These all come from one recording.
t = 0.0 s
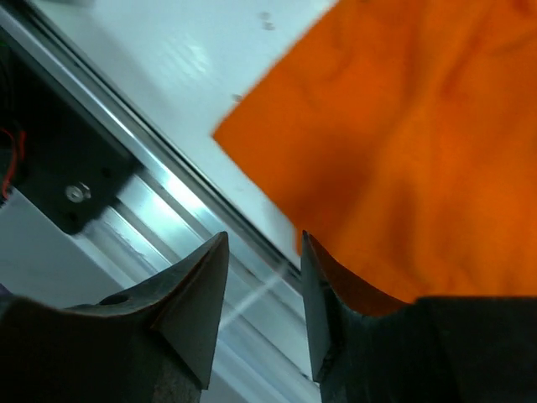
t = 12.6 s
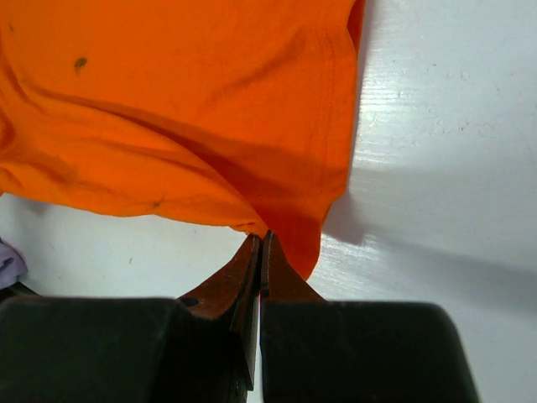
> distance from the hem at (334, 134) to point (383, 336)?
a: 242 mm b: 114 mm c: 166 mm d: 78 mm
c
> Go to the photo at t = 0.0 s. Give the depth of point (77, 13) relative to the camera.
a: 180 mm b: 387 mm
a
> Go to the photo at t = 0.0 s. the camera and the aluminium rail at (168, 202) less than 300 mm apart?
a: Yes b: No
a
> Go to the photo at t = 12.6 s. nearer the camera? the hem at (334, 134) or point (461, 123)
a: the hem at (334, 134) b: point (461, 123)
b
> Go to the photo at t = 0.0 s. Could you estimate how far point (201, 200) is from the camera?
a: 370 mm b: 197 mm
b
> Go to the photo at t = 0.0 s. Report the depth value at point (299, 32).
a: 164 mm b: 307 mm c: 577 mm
a
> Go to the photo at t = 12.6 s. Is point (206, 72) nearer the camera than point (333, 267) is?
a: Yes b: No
b
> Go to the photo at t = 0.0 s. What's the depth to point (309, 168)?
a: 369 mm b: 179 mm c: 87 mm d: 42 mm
b
